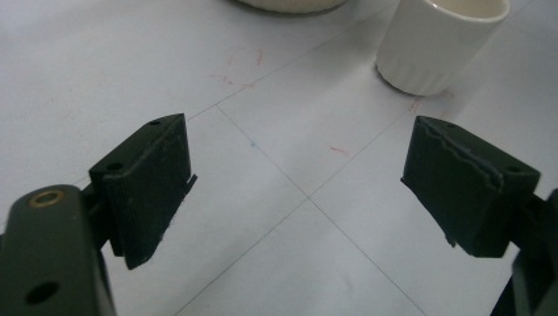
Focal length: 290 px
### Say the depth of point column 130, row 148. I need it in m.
Approximately 0.078 m

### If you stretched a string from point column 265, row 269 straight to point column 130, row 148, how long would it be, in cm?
Approximately 9.7 cm

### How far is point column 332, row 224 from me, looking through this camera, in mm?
Approximately 164 mm

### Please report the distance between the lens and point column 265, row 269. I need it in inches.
Approximately 5.8 in

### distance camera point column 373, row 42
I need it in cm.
Approximately 25.9 cm

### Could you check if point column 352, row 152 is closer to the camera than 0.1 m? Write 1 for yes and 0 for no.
0

